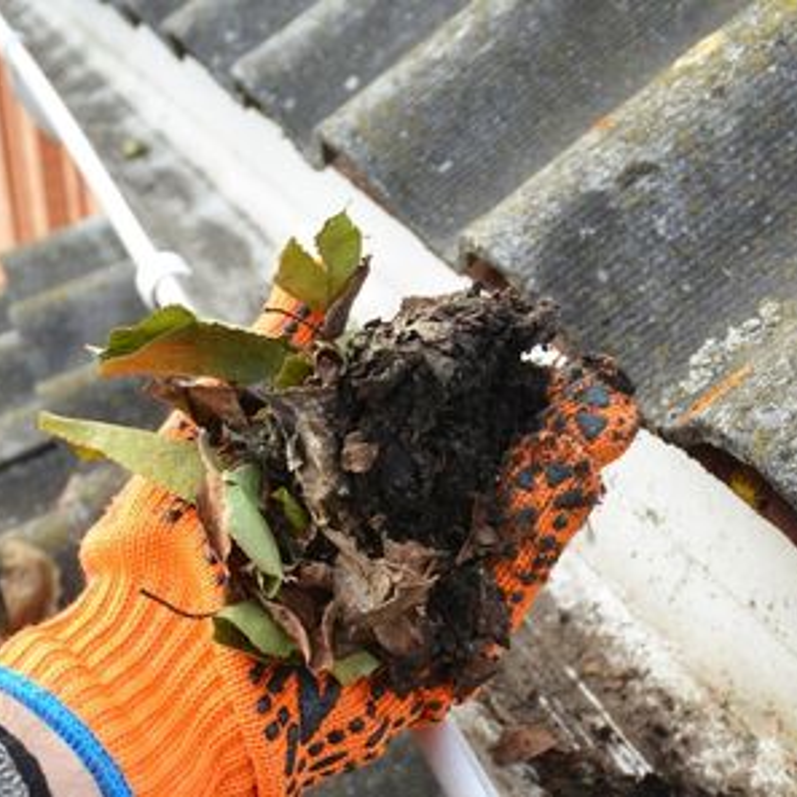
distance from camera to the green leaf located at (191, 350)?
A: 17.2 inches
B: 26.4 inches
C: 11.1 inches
B
